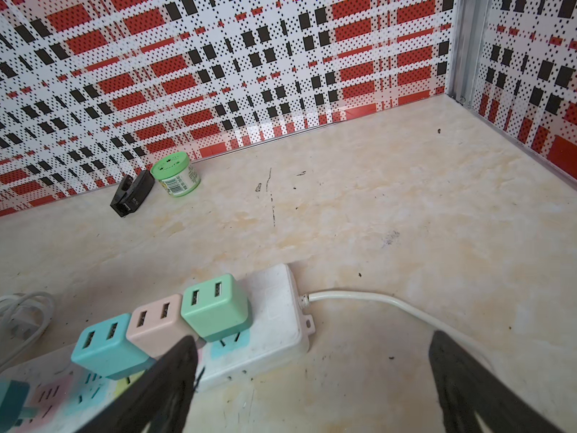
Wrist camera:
left or right to line up w/ the teal plug at (105,354)? Return JSON.
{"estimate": "left"}

fingertips to the green adapter at (216,307) under 0.06 meters? Return JSON.
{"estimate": false}

If the hand keeps moving straight where it points, how far until the fingertips are level with the pink adapter at (158,327) (meters)? A rough figure will do. Return JSON.
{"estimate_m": 0.06}

With 0.1 meters more along my pointing direction, would I still be short of the teal plug at (105,354)? Return JSON.
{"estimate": false}

In which direction and by how much should the end effector translate sideways to align with the pink adapter at (158,327) (meters)? A rough figure will do. Return JSON. Positive means right.
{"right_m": -0.11}

